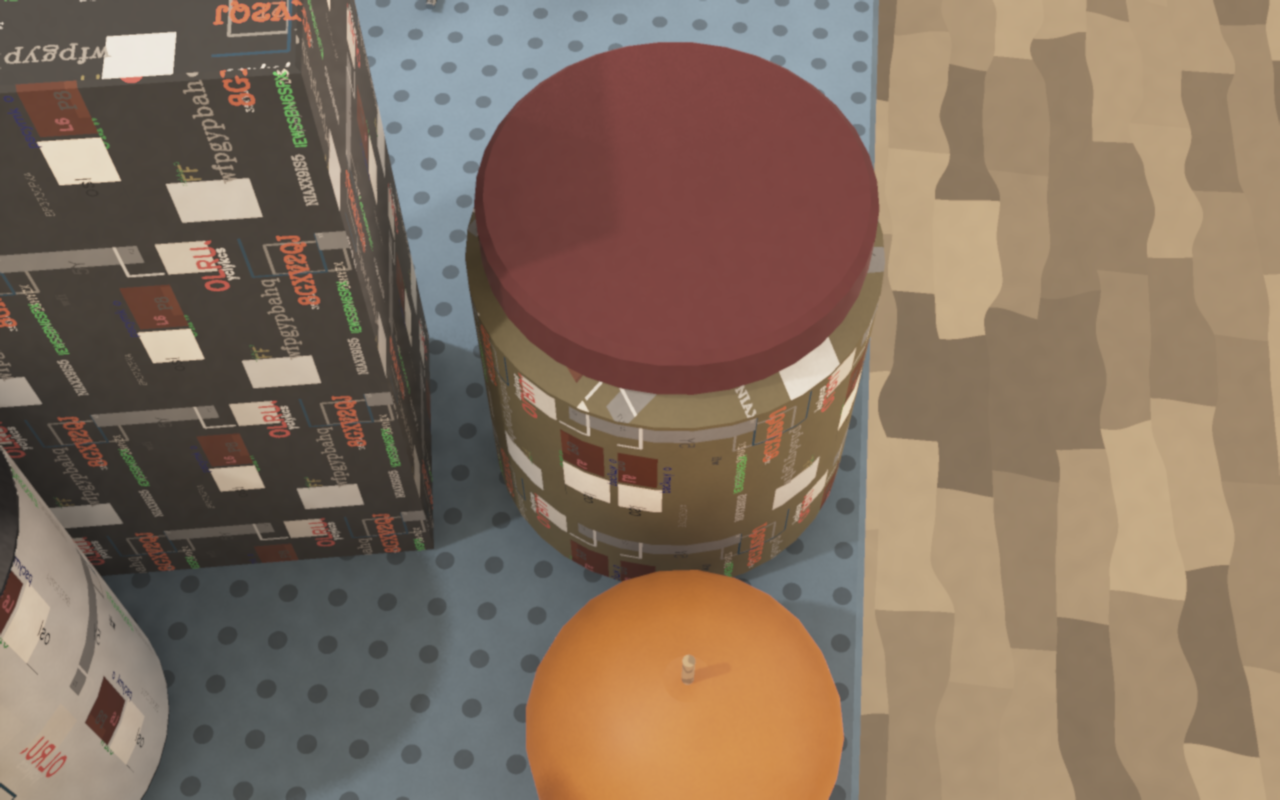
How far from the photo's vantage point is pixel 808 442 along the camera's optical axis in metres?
0.33

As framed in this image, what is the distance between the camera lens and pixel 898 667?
120.7 centimetres

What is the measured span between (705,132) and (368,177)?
70mm

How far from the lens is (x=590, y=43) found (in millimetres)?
473

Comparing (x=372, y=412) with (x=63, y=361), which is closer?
(x=63, y=361)

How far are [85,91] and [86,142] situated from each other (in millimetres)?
12

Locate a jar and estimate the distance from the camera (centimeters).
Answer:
(673, 305), 29.7 centimeters

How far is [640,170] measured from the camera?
313 millimetres

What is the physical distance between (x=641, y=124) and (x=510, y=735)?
0.15 meters

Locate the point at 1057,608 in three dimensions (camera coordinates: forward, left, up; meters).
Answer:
(1.232, -0.335, -0.167)

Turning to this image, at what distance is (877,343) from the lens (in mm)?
1358

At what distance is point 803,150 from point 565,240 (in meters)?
0.05

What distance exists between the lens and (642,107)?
0.32m

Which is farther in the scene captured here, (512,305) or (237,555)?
(237,555)

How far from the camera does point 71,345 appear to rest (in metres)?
0.29

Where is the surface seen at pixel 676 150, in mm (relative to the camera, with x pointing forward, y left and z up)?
(316, -8, 51)

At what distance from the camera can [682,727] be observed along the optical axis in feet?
0.99

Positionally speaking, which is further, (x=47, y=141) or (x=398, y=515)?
(x=398, y=515)
